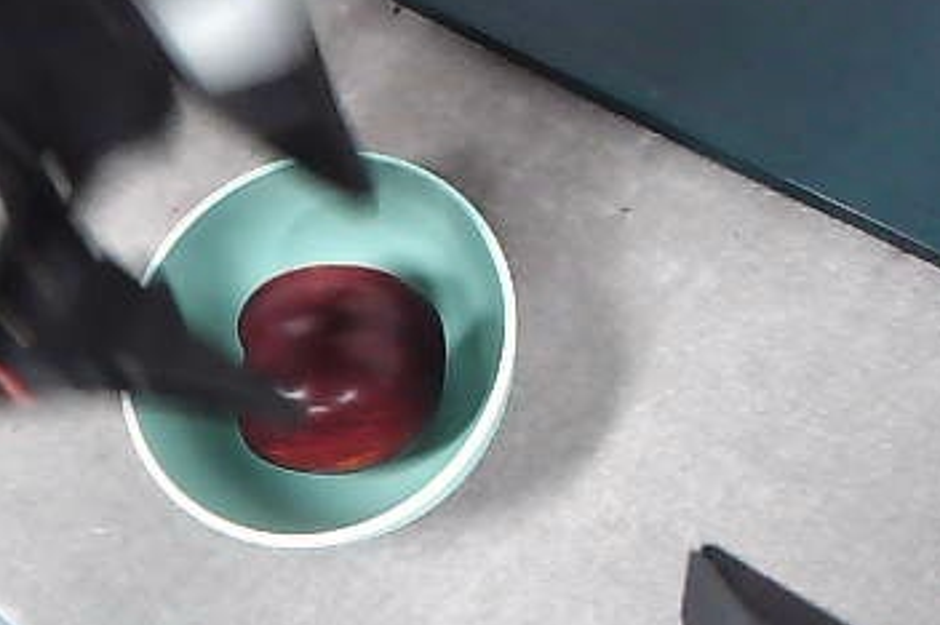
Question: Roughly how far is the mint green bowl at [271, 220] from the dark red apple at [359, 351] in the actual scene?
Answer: Estimated: 60mm.

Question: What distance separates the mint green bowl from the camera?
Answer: I'd say 378mm.

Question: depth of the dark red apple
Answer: Roughly 341mm from the viewpoint.

